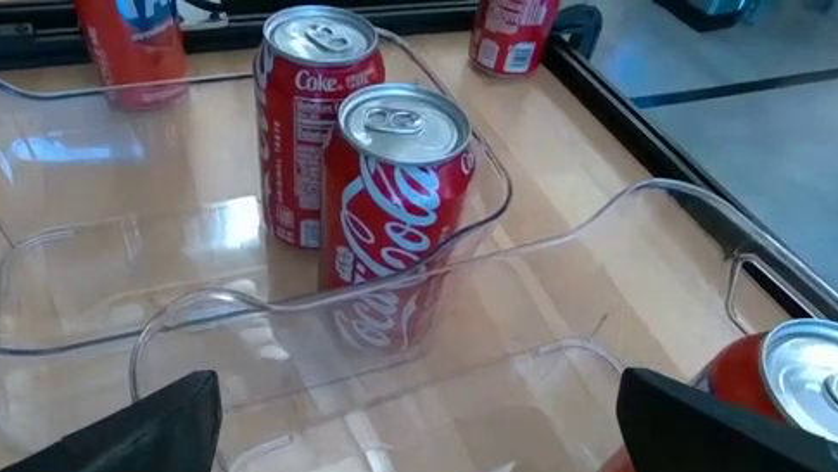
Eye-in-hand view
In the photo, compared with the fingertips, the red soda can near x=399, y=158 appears higher.
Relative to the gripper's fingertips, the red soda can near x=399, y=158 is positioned 0.001 m to the left, 0.036 m up and 0.125 m forward.
